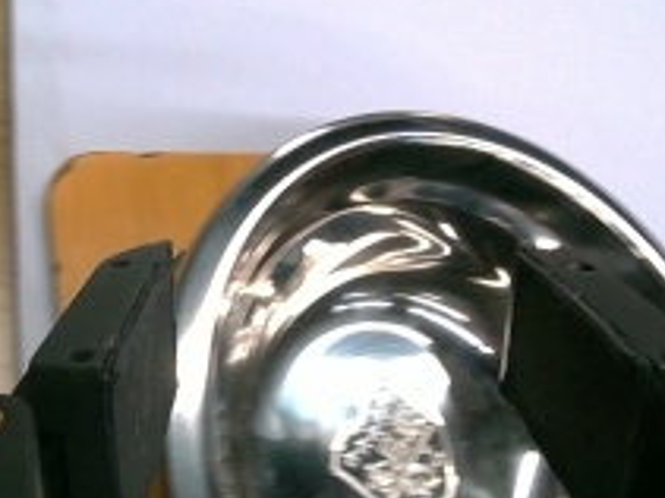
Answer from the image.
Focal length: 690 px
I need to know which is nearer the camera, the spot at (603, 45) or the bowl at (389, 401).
That would be the bowl at (389, 401).
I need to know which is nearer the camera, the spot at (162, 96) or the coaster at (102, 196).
That would be the coaster at (102, 196).
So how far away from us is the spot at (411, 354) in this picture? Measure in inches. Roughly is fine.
About 7 in.
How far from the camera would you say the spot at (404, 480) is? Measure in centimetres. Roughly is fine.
The spot at (404, 480) sits about 17 cm away.
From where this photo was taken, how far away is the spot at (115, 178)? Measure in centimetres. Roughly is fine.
I'd say 17 cm.
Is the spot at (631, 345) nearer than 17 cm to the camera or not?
yep
